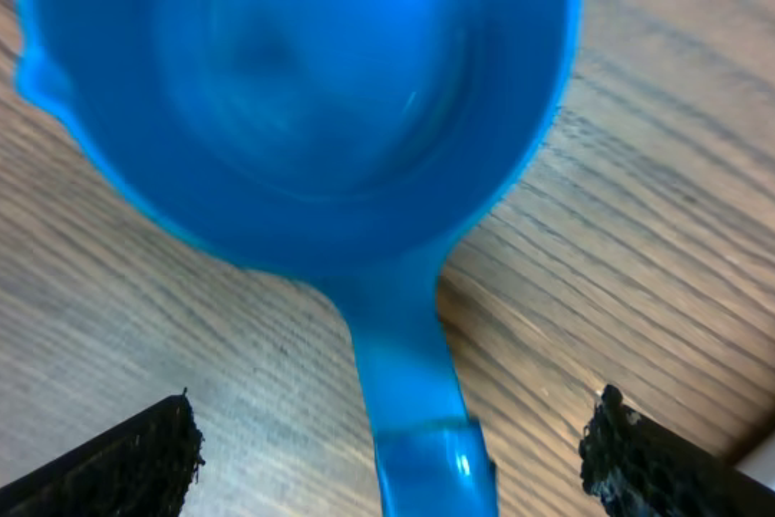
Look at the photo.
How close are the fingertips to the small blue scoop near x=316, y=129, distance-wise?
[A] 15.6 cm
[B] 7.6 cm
B
